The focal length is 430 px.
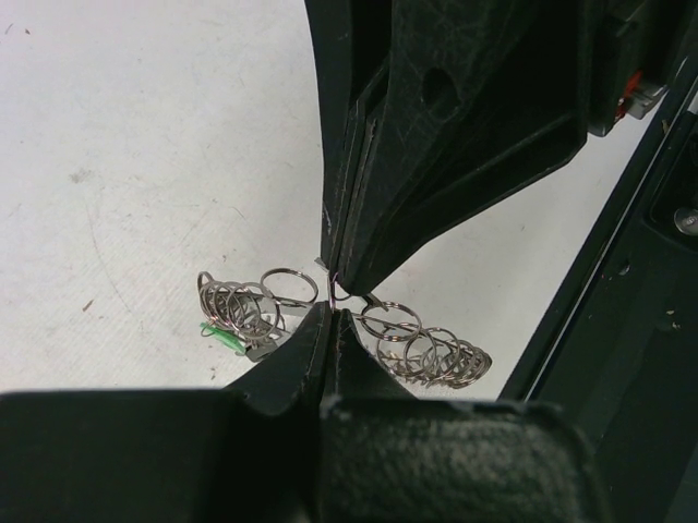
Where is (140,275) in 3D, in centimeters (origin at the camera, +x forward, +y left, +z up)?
(39.0, 18.9, -0.8)

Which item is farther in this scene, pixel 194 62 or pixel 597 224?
pixel 194 62

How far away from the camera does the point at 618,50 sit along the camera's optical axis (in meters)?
0.079

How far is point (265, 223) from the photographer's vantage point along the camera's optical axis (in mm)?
405

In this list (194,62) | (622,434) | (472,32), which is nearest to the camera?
(472,32)

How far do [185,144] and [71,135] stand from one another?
116 millimetres

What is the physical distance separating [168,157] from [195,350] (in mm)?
192

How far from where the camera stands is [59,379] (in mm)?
365

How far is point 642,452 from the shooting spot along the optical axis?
1.178 ft

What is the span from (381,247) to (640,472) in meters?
0.378

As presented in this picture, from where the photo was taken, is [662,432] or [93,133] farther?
[93,133]

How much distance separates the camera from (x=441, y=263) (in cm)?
39.9

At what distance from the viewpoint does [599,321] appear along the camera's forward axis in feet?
1.276

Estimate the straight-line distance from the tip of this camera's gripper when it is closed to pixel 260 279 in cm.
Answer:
25.3

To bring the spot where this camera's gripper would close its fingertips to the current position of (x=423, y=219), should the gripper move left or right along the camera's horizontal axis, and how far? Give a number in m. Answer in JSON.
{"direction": "right", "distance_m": 0.026}

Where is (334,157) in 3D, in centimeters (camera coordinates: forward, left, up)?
(11.1, 0.3, 2.8)

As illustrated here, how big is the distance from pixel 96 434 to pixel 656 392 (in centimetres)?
45.8

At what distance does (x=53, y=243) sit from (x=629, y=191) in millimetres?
560

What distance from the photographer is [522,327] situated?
1.263ft

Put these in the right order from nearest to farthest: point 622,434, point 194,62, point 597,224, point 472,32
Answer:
point 472,32 → point 622,434 → point 597,224 → point 194,62

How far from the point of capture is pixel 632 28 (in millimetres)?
77

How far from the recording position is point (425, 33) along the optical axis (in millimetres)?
68

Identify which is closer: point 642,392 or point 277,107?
point 642,392

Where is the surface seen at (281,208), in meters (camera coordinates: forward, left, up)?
(0.409, 0.062, 0.055)

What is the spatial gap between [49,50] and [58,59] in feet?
0.050

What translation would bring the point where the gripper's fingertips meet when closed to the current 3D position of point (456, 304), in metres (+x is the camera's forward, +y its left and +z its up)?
(0.239, -0.104, -0.017)

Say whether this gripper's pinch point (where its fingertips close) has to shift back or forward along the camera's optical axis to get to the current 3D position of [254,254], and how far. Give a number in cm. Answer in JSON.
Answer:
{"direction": "forward", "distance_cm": 24.8}
